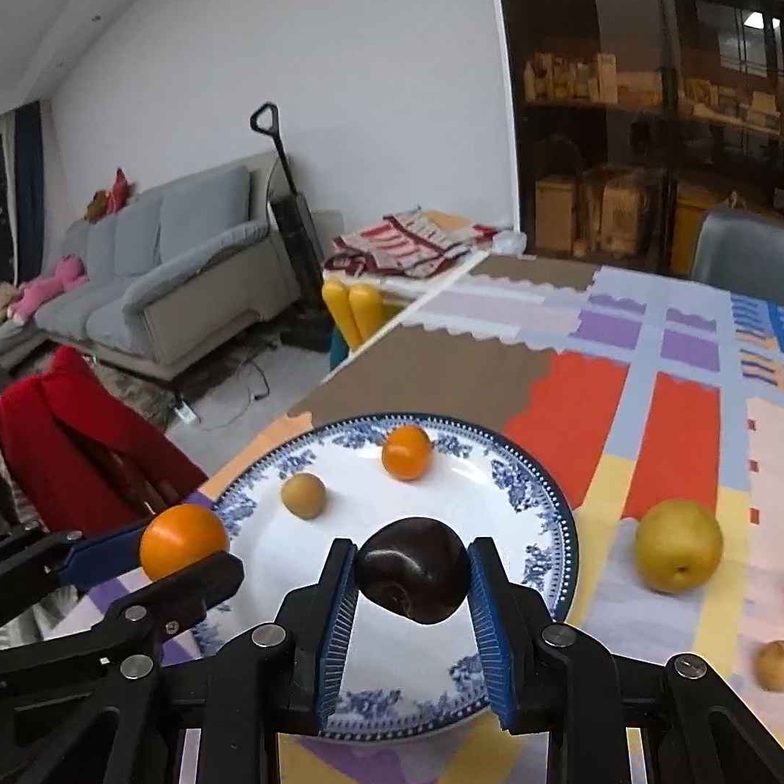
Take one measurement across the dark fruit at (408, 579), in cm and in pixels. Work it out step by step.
Real size ≈ 2.7 cm
Edge pixels: (392, 612), (438, 520)
Size in the image = √((438 − 392)² + (612 − 520)²) = 103 px
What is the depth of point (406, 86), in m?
1.30
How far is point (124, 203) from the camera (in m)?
2.48
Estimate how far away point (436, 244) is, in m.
1.34
